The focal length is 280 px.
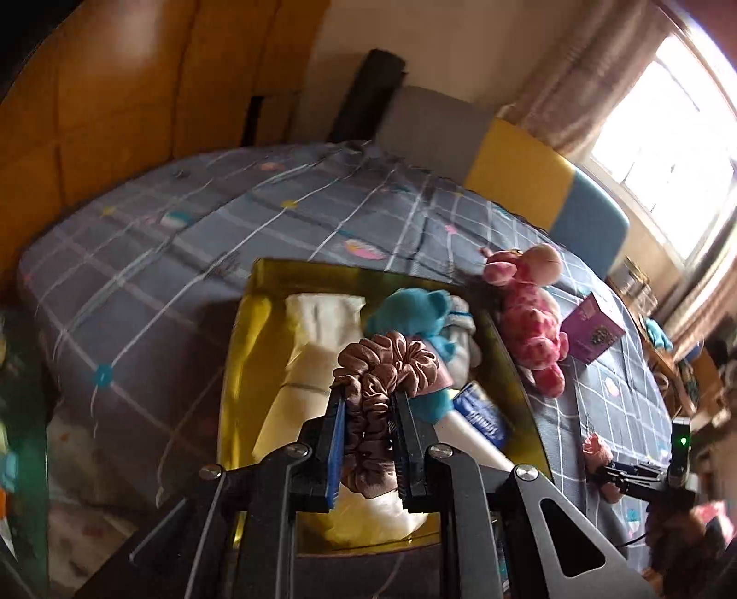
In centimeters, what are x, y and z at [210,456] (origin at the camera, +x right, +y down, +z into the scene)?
(-12.5, 10.9, 18.5)

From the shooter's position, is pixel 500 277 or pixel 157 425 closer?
pixel 157 425

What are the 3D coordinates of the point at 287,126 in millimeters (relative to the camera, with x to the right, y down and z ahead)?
(-378, -945, 1097)

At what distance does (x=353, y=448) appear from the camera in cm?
11.0

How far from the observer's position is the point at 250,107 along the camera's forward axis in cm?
79.8

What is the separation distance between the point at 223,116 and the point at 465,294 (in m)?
0.986

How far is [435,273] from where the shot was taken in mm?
452

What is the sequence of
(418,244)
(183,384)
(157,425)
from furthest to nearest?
(418,244), (183,384), (157,425)

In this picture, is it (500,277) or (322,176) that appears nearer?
(500,277)

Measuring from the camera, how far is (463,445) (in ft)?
0.659

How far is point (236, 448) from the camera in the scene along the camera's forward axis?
19.2 centimetres

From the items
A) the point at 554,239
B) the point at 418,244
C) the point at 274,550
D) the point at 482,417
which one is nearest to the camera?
the point at 274,550

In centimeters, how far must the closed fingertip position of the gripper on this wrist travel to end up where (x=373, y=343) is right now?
2.5

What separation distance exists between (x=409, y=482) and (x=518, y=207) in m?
1.077

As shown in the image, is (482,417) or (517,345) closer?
(482,417)

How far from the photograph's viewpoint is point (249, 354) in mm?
260

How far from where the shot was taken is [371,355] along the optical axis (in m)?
0.131

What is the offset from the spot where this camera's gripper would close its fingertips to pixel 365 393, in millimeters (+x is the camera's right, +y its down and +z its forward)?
(0, -4, -11)

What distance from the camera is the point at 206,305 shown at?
28.1 cm

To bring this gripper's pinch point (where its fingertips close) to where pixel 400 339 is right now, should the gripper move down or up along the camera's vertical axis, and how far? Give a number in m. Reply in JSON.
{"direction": "up", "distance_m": 0.026}

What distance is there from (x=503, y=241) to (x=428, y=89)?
707 millimetres

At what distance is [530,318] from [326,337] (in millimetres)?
258

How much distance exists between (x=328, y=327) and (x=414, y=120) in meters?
0.953

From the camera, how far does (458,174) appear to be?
34.67 inches

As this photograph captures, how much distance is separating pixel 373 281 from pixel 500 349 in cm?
16.8

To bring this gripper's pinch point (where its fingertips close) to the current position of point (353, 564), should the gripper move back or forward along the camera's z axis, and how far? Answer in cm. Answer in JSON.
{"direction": "forward", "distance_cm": 2.9}

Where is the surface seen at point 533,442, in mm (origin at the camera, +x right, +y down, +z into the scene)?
(165, 119, 225)
